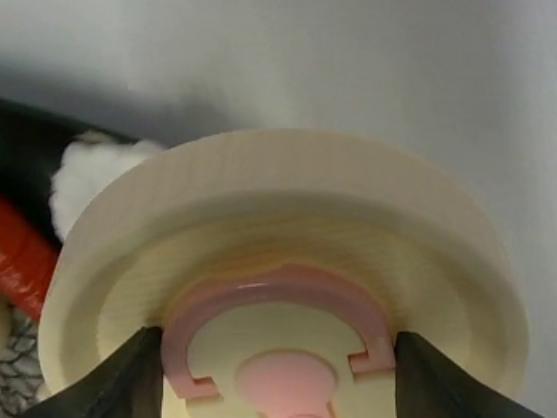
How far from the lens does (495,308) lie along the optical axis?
131mm

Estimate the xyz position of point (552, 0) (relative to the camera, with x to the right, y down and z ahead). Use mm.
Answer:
(97, -73, 224)

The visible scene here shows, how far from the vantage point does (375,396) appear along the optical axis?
0.488 feet

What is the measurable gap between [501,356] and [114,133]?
0.168 m

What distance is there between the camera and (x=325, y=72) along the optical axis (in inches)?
9.73

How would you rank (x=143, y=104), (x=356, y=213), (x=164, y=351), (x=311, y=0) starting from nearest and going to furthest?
(x=356, y=213) → (x=164, y=351) → (x=311, y=0) → (x=143, y=104)

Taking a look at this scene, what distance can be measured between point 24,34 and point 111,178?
2.71 inches

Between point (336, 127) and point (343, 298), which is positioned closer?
point (343, 298)

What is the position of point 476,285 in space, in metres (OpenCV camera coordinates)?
(0.041, 0.016, 0.127)

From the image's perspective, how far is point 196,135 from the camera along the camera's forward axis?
26.6 cm

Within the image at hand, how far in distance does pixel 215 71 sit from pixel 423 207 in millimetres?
155

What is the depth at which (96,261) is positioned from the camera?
0.407 feet

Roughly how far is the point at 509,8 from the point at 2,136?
20.3cm

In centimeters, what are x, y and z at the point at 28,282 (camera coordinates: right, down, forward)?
(-10.8, 3.2, 26.9)

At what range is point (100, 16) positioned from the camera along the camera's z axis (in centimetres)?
25.2

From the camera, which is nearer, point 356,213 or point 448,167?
point 356,213

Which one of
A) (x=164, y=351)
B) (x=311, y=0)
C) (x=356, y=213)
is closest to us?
(x=356, y=213)

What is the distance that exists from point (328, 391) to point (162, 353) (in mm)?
40

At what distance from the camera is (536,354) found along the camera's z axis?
280mm

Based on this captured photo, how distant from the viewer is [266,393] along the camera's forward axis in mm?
145

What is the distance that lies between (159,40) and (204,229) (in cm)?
15.1

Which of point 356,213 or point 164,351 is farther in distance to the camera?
point 164,351

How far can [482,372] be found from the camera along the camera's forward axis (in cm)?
14.7
